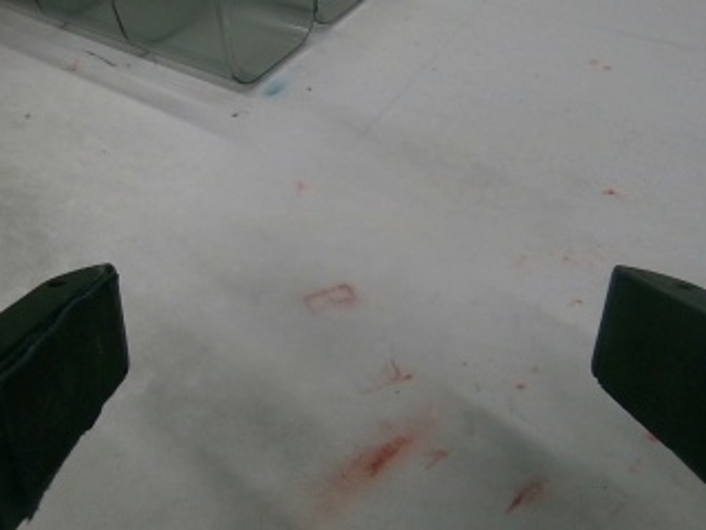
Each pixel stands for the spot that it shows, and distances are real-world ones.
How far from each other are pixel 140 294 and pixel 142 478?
0.050 meters

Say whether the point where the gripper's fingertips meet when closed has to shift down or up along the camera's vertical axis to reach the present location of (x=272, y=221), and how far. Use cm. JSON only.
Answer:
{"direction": "up", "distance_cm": 2.0}

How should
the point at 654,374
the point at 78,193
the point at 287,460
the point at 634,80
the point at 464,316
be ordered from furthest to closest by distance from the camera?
the point at 634,80 → the point at 78,193 → the point at 464,316 → the point at 287,460 → the point at 654,374

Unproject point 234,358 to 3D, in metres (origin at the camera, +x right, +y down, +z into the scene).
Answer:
(-0.030, 0.024, 0.121)

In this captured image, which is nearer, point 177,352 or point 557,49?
point 177,352

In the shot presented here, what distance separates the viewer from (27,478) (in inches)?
2.21

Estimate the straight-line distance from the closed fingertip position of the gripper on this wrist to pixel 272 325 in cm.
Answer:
2.9

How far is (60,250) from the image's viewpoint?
0.462 feet

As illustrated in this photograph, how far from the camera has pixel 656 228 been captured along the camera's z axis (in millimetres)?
153

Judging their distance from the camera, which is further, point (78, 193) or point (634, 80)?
point (634, 80)

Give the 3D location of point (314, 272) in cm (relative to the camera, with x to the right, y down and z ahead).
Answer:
(-1.1, 0.2, 13.9)

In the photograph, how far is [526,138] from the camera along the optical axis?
17.9cm

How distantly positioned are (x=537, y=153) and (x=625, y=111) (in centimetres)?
4.7

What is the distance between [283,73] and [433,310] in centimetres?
12.8

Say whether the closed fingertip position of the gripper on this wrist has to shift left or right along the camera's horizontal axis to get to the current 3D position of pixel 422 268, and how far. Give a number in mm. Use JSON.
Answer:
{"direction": "right", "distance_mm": 19}

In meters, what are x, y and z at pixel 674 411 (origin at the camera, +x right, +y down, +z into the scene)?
(0.051, 0.023, 0.080)

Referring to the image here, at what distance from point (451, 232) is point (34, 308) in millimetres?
114

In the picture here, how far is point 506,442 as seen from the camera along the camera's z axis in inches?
4.37

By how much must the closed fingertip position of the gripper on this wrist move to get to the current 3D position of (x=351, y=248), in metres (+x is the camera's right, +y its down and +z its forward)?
(-0.001, -0.011, 0.032)

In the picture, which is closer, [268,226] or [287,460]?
[287,460]

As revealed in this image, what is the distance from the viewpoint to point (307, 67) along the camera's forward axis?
8.10 inches

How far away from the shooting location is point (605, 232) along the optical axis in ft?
0.496

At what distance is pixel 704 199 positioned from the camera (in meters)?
0.161

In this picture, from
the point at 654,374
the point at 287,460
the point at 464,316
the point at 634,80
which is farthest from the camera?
the point at 634,80

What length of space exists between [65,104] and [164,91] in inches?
1.58

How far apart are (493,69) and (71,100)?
0.579 feet

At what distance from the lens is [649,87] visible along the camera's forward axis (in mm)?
201
